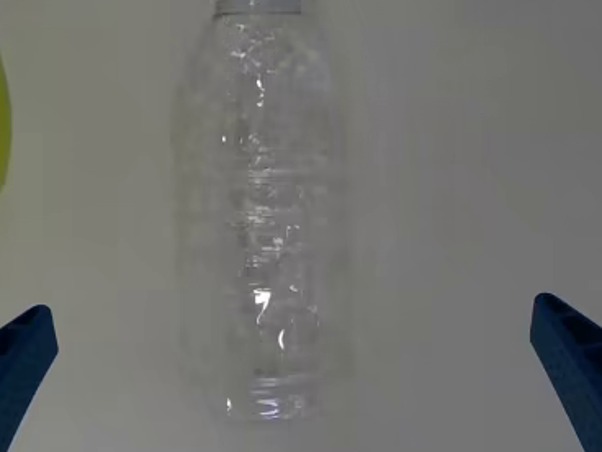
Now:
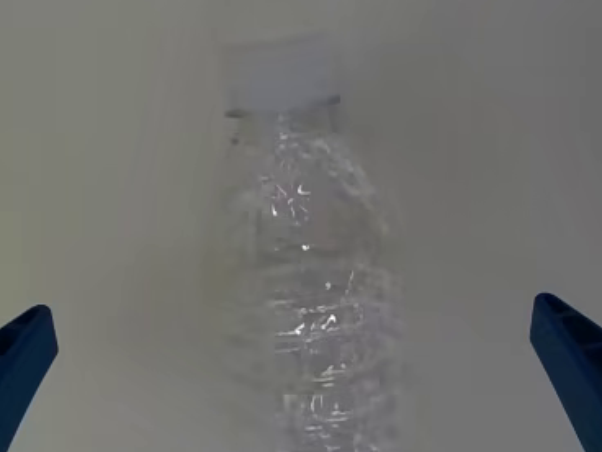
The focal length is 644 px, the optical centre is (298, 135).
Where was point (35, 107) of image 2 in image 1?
[74, 8]
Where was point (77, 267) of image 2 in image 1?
[90, 153]
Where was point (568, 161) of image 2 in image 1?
[503, 67]
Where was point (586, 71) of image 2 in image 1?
out of view
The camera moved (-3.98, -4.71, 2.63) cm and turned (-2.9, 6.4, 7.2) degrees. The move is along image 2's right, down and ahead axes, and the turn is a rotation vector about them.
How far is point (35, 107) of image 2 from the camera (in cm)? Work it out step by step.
Same point in image 1: (74, 8)
Lens distortion: small
Without the rotation = (74, 8) rotated by (2.9, -6.4, -7.2) degrees = (-30, 2)
Parallax in y = 2 − 107 = -105 px
Pixels from centre = 2 − 135 = -133 px
Depth = (focal length × move down − pixels from centre × move ahead) ÷ parallax = (644 × (-4.71) − (-133) × 2.63) ÷ (-105) = (-3033.24 − (-349.79)) ÷ (-105) = -2683.45 ÷ (-105) = 25.6 cm
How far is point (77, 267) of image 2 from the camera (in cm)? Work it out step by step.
Same point in image 1: (90, 153)
Lens distortion: small
Without the rotation = (90, 153) rotated by (2.9, -6.4, -7.2) degrees = (10, 152)
Parallax in y = 152 − 267 = -115 px
Pixels from centre = 152 − 135 = 17 px
Depth = (focal length × move down − pixels from centre × move ahead) ÷ parallax = (644 × (-4.71) − 17 × 2.63) ÷ (-115) = (-3033.24 − 44.71) ÷ (-115) = -3077.95 ÷ (-115) = 26.8 cm
